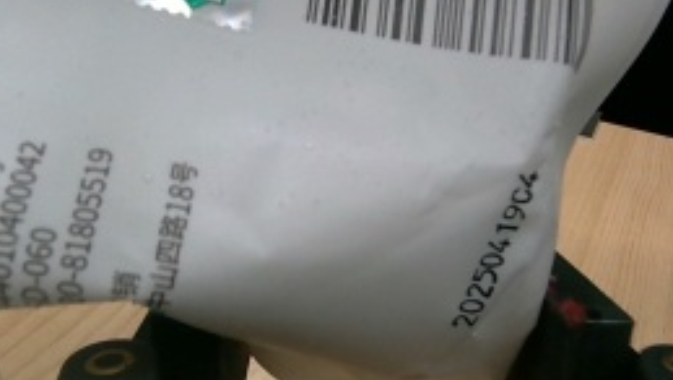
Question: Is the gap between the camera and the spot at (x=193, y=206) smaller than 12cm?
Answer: yes

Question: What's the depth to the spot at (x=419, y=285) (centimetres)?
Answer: About 6.6cm.

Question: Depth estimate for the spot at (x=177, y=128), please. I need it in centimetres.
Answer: I'd estimate 7.2cm.

